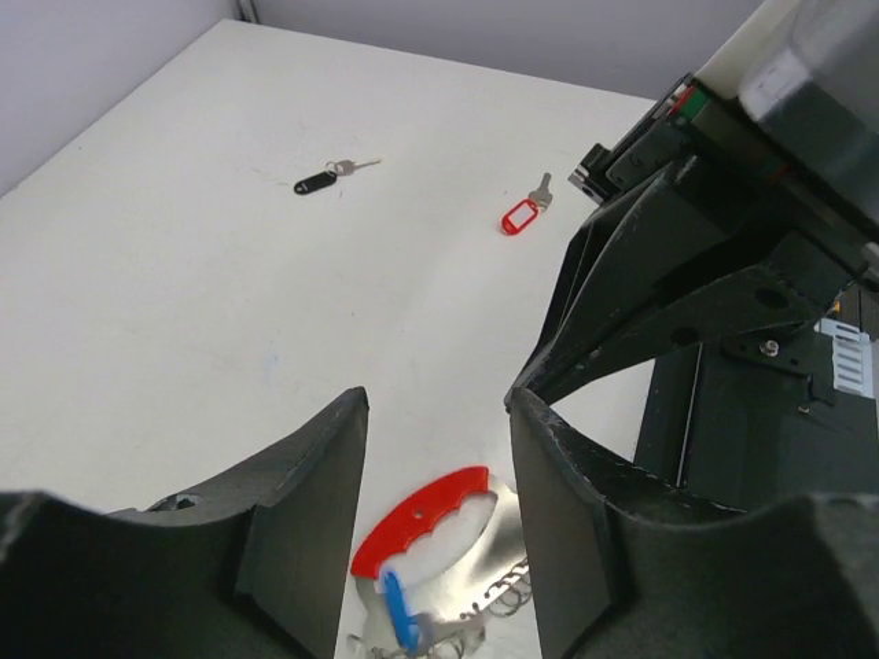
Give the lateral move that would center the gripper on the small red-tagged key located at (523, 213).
83 millimetres right
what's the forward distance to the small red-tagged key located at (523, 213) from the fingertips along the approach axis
about 357 millimetres
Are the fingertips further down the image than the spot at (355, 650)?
no
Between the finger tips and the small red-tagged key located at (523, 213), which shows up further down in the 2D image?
the finger tips
